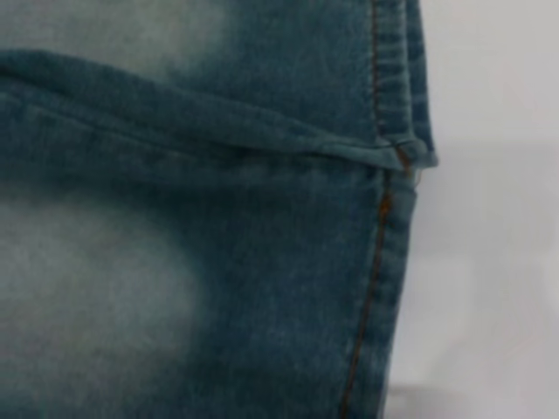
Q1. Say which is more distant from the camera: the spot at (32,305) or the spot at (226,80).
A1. The spot at (226,80).

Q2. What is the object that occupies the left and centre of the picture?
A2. It is a blue denim garment with faded patches.

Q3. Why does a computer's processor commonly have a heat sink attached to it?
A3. A heat sink draws heat away from the processor so that it does not overheat.

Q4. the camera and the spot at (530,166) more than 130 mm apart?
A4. Yes.

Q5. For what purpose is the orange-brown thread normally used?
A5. Sewing pieces of material together.

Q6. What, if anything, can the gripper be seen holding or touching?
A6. Nothing visible; no gripper is in view.

